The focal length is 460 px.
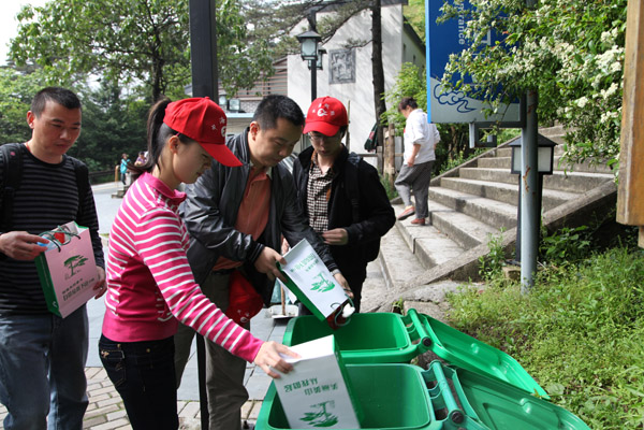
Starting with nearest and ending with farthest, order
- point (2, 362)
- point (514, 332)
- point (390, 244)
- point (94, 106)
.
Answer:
point (2, 362)
point (514, 332)
point (390, 244)
point (94, 106)

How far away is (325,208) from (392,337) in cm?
104

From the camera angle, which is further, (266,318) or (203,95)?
(266,318)

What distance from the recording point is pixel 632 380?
225 centimetres

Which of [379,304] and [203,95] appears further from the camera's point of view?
[379,304]

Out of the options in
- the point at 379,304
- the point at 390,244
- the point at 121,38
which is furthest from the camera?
the point at 121,38

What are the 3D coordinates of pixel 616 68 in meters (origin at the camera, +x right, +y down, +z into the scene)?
(1.18, -0.59, 1.87)

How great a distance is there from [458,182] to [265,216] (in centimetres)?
670

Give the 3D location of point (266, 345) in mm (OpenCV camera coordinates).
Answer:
(-171, 402, 1434)

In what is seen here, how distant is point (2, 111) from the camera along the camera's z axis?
32875mm

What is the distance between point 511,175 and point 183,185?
5530 millimetres

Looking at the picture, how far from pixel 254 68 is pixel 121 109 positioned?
32565mm

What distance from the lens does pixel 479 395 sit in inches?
61.0

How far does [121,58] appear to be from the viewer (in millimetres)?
10109

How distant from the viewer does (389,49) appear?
68.7ft

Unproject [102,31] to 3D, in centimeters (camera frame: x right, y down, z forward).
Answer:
(-446, -372, 945)

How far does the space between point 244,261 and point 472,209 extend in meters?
4.84

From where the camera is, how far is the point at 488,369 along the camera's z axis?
205 cm

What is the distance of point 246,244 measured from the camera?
2.11 m

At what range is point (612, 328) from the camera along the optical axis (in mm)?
2635

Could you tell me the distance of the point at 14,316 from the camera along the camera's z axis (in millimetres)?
2135

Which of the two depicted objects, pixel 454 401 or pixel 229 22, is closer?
pixel 454 401

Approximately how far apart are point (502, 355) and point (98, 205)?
52.6 feet
